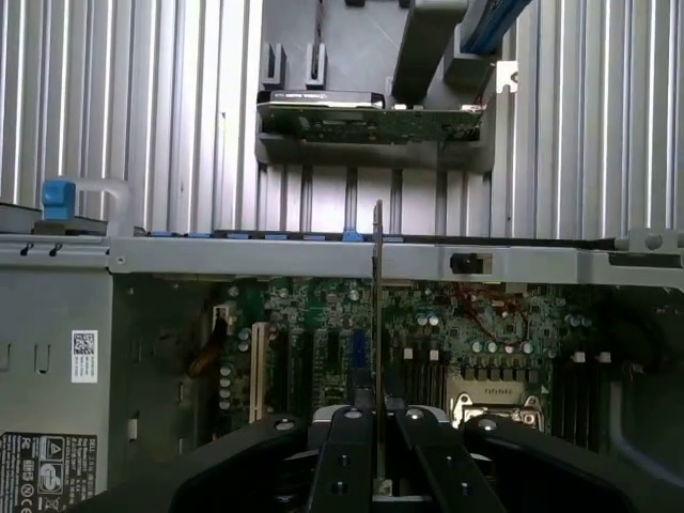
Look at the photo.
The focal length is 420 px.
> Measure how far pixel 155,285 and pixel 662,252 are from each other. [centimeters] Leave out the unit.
27.6
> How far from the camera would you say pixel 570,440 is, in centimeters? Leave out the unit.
34.0
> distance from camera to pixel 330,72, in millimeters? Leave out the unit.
362
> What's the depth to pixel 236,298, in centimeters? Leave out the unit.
35.0
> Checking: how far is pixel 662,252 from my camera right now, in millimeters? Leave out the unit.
212
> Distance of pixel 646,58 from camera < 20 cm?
no
